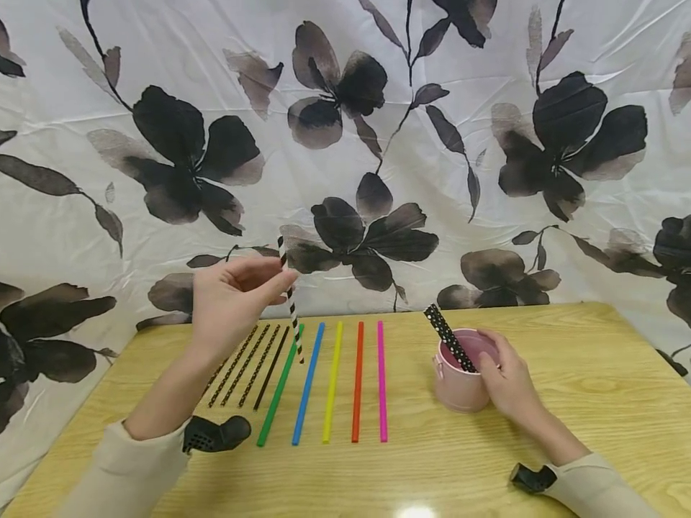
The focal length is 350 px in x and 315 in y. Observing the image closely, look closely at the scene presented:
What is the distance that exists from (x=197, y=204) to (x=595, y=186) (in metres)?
0.66

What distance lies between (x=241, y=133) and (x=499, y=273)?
55.2 centimetres

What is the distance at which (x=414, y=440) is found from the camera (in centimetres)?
50.5

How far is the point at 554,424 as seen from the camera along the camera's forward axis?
418mm

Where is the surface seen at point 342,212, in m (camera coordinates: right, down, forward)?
(-0.004, -0.093, 0.628)

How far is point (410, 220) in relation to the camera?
640 mm

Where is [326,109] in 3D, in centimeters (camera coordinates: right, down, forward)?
(-2.8, -25.3, 53.5)

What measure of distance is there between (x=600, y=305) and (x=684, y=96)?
1.537ft

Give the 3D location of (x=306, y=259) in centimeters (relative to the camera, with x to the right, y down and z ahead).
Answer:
(-7.3, 0.2, 68.7)

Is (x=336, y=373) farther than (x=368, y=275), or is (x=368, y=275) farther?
(x=368, y=275)

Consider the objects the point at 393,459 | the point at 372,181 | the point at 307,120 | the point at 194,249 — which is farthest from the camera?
the point at 194,249

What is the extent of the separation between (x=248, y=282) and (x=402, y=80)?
359 mm

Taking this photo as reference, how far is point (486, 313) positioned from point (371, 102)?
52.1 centimetres

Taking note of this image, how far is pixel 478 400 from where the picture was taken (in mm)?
520

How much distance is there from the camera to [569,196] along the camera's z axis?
21.46 inches

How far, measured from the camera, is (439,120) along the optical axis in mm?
519

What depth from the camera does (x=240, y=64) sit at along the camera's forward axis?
1.617 ft

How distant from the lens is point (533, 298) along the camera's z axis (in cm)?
71.9

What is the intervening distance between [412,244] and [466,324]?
22.8 cm

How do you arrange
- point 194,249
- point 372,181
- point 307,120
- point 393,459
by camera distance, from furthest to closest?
point 194,249
point 372,181
point 307,120
point 393,459

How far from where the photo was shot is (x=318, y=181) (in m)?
0.60

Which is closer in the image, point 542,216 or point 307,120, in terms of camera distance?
point 307,120

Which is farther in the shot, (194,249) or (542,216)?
(194,249)
